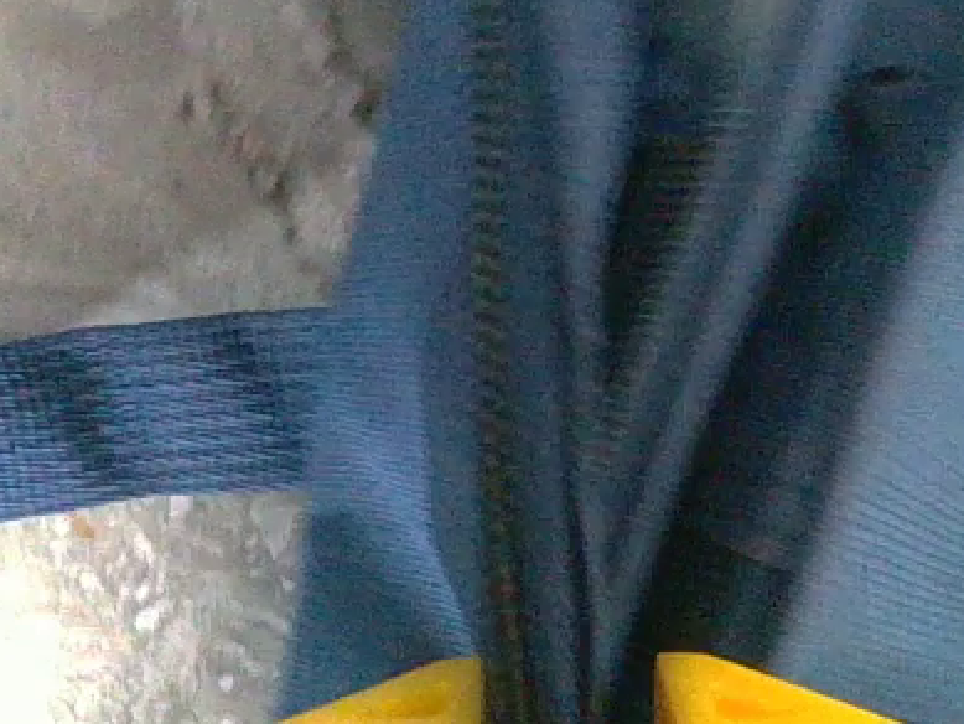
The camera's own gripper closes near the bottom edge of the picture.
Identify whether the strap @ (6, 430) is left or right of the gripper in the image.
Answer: Left
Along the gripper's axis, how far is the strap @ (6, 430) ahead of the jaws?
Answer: Approx. 3.0 centimetres
